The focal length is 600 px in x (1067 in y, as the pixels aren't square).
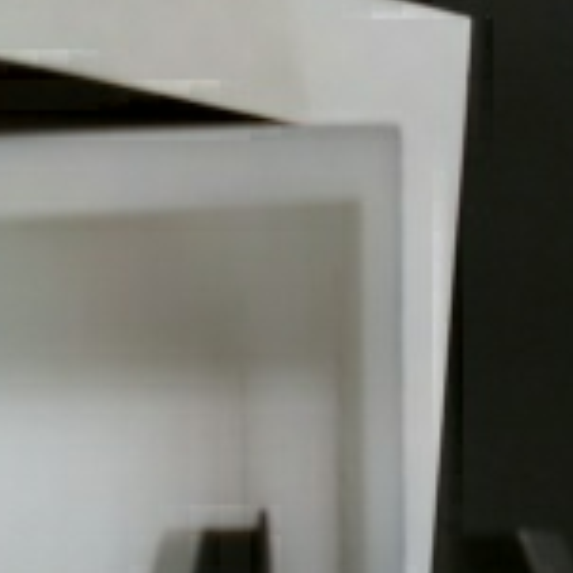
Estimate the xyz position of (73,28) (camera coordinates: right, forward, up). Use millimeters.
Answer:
(-50, 143, 34)

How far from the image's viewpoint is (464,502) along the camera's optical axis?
18.7cm

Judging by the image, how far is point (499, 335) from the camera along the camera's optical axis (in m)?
0.184

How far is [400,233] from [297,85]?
0.032m

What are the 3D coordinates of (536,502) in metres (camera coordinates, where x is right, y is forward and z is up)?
(0.080, 0.189, -0.039)

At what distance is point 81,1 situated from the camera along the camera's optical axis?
5.61 inches

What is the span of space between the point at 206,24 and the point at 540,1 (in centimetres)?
10.2

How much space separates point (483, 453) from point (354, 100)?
0.267 feet

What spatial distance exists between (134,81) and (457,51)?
0.080 m

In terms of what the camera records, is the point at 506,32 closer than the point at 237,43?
No

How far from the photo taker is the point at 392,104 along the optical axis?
14.9cm

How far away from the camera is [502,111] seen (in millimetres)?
179

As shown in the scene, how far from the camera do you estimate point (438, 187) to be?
0.494 feet

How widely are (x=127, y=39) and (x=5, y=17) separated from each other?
0.027m

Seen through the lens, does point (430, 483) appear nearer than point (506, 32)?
Yes

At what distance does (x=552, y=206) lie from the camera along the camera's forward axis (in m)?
0.182

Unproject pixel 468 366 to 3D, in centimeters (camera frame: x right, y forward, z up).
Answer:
(5.7, 18.4, -1.4)

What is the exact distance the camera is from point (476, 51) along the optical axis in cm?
17.7

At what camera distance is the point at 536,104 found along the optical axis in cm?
17.9

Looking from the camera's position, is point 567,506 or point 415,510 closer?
point 415,510

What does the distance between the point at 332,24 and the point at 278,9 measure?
0.013 metres
